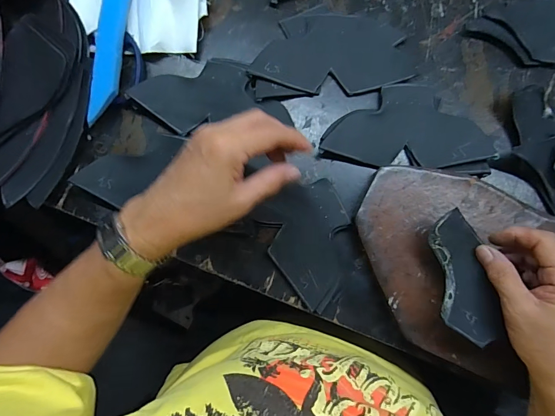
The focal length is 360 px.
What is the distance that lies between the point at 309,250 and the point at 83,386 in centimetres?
23.0

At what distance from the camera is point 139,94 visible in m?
0.377

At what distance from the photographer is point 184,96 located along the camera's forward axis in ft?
1.257

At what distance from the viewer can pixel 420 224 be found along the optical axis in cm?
35.7

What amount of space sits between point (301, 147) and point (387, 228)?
0.131 metres

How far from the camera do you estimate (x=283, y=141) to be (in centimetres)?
28.1

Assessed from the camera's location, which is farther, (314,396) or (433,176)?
(433,176)

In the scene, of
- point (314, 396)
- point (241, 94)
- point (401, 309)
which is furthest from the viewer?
point (241, 94)

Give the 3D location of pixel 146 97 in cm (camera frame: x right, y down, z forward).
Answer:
(-13.9, -11.7, 37.8)

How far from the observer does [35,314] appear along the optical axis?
0.286m

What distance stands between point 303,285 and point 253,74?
228mm

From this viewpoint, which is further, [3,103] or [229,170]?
[3,103]

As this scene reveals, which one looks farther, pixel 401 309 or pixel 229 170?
pixel 401 309

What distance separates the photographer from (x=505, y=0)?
0.410 m

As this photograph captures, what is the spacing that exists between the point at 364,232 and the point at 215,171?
0.571 feet

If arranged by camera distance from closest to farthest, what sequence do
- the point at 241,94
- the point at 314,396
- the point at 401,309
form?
1. the point at 314,396
2. the point at 401,309
3. the point at 241,94

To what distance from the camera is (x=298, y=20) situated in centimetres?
40.5

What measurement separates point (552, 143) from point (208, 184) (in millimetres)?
358

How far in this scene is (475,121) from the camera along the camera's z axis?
1.288ft

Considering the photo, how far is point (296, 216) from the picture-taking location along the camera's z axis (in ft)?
1.212

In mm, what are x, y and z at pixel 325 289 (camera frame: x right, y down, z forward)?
(48, 83, 361)

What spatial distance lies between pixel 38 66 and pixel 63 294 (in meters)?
0.249

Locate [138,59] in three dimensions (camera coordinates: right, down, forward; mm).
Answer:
(-152, -163, 390)
